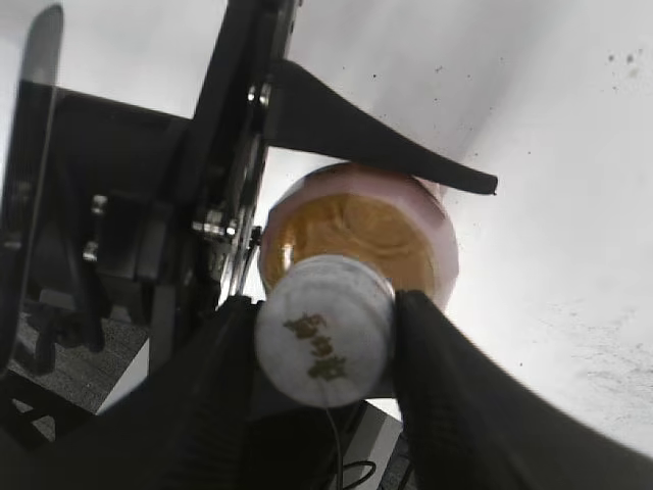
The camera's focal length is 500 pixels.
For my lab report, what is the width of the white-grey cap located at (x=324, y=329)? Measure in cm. Around 2.8 cm.
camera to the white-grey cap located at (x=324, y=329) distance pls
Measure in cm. Around 10.1 cm.
